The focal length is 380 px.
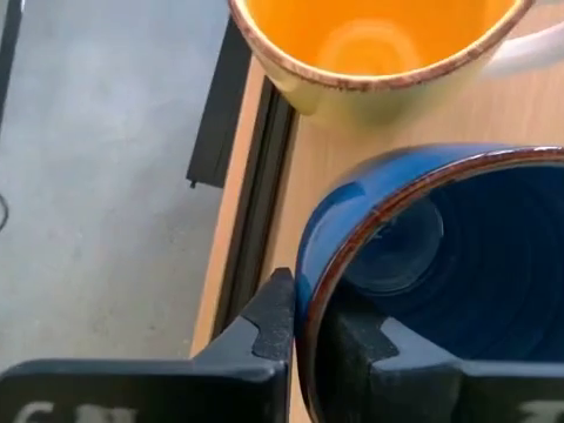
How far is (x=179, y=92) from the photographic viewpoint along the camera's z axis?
3.925 feet

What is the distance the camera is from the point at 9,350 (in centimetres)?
125.0

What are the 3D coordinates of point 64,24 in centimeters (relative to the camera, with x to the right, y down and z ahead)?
(-76.8, -66.0, 129.8)

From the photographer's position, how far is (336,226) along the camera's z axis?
90 millimetres

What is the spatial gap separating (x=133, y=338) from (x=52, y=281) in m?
0.356

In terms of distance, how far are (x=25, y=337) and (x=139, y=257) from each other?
51.3cm

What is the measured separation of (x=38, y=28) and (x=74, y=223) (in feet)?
2.381

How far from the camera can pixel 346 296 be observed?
0.085 metres

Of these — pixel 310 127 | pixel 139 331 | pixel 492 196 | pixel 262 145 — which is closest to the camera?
pixel 492 196

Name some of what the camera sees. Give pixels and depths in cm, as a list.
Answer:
- blue mug (472, 259): 13.0 cm

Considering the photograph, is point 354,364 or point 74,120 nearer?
point 354,364

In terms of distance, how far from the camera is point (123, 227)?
3.932ft

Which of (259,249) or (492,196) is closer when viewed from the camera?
(492,196)

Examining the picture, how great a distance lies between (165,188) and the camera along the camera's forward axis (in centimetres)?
118.0

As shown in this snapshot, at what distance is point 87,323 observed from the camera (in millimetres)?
1197

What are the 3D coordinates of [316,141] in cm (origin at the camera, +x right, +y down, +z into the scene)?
(1.8, -3.6, 20.0)

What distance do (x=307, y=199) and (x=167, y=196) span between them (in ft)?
3.433

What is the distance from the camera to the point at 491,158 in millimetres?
75
